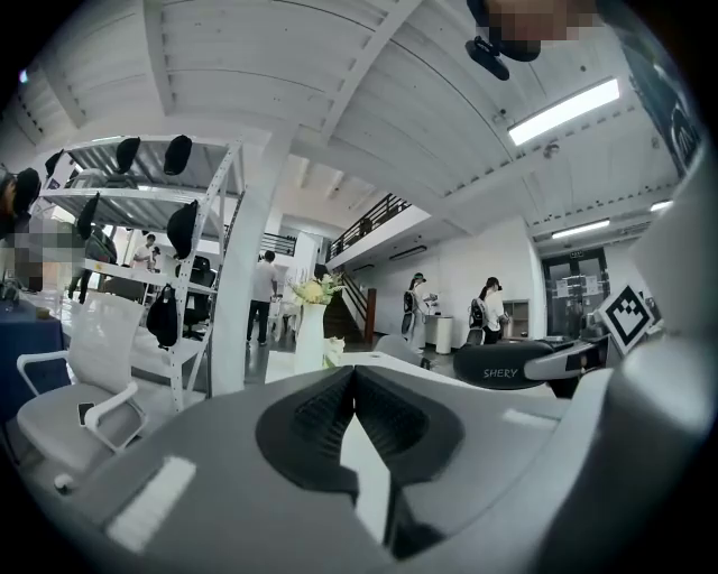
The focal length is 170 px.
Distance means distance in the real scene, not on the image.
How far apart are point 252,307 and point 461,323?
3923 millimetres

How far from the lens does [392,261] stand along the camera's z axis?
5.098m

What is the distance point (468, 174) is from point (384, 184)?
1208 mm

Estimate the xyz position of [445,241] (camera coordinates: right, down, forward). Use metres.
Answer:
(2.097, -1.019, 3.616)

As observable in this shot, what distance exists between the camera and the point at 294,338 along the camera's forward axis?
3367mm

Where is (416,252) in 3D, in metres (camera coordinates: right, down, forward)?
(1.504, -0.803, 4.019)

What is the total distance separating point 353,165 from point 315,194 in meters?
6.059

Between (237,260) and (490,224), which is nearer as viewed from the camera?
(237,260)

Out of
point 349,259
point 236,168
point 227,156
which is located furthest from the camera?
point 349,259

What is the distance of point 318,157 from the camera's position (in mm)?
1623

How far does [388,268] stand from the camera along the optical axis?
5.160 metres

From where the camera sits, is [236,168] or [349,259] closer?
[236,168]

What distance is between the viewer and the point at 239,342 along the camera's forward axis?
104.3 centimetres

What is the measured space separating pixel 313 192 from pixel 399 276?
17.754ft

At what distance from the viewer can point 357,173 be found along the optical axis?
183.9 cm

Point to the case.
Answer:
(505, 364)

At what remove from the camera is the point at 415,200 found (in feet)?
7.411

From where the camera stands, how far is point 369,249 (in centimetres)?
432.7
